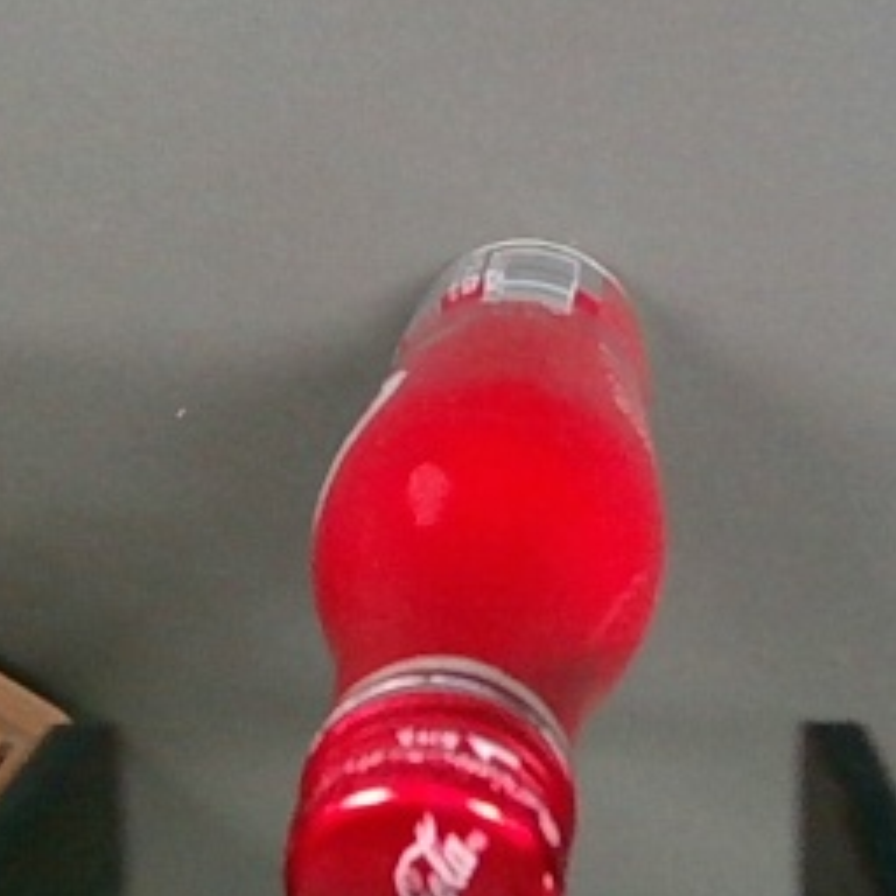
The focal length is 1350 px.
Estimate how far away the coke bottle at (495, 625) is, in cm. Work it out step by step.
Physical span ≈ 4.2 cm
Edge pixels: (321, 611), (638, 638)
Span in pixels = √((638 − 321)² + (638 − 611)²) = 318 px
Distance = focal length × physical span / span in pixels = 1350 × 4.2 / 318 = 17.8 cm
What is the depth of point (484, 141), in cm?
28.9
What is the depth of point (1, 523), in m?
0.32
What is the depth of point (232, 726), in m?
0.33
